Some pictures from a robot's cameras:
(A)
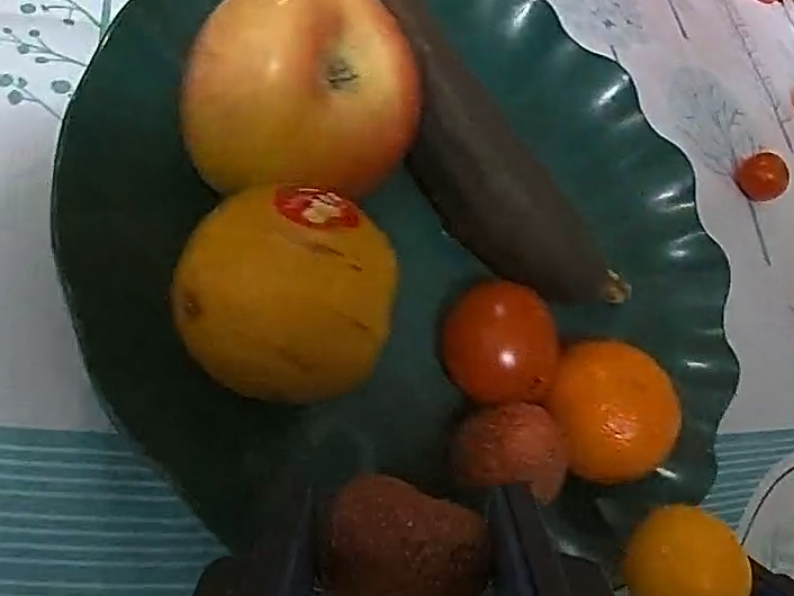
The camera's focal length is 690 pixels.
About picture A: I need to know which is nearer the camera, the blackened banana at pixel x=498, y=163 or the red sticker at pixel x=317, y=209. the red sticker
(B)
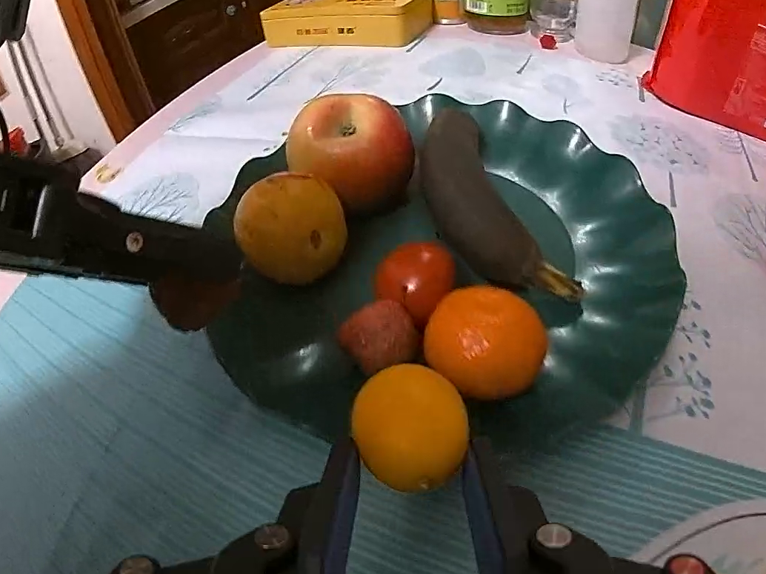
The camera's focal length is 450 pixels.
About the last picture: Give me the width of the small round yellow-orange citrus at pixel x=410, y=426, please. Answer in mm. 30 millimeters
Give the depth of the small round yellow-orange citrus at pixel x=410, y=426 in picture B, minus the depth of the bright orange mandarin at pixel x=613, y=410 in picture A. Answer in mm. -85 millimeters
